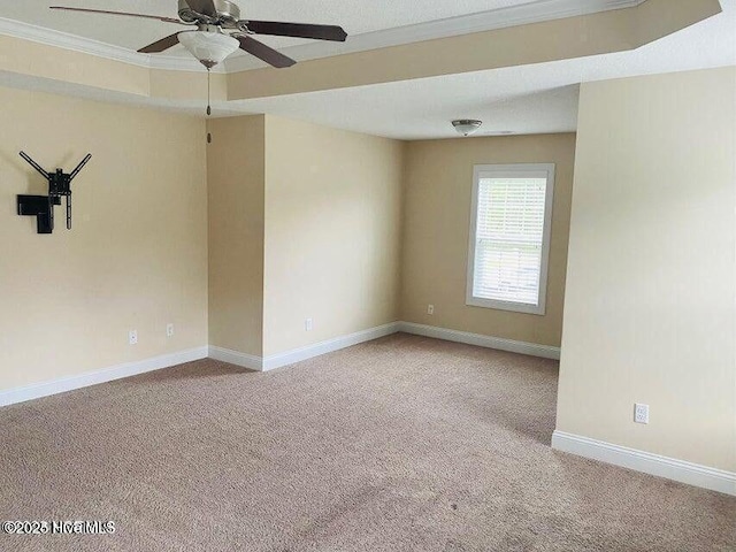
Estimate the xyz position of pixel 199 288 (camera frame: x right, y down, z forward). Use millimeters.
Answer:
(-1605, 115, 5344)

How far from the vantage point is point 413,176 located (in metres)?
6.64

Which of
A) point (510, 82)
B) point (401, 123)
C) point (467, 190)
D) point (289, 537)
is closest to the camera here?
point (289, 537)

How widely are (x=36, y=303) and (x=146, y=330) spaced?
3.23ft

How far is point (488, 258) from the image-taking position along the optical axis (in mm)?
6184

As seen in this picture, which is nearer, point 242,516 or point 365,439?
point 242,516

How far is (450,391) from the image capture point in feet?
15.4

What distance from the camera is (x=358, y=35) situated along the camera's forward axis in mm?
3492

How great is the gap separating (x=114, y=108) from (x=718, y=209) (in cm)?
434

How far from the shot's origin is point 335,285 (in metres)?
5.84

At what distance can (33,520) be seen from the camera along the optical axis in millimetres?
2641

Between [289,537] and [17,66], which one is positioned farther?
[17,66]

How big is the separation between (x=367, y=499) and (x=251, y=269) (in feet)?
8.81

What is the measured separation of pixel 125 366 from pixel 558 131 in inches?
179

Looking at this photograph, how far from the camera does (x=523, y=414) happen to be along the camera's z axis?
421 centimetres

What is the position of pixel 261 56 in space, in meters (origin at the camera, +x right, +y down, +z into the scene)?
(-0.49, -1.02, 2.60)

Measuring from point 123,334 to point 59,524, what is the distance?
7.85 ft

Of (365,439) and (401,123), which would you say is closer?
(365,439)

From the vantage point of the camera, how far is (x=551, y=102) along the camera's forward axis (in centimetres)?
399

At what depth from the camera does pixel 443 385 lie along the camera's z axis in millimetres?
4855

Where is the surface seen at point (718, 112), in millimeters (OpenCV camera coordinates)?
(1836, -859, 2941)

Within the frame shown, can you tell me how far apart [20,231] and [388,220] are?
3709 millimetres

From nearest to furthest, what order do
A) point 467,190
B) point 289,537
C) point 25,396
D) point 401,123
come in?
point 289,537, point 25,396, point 401,123, point 467,190
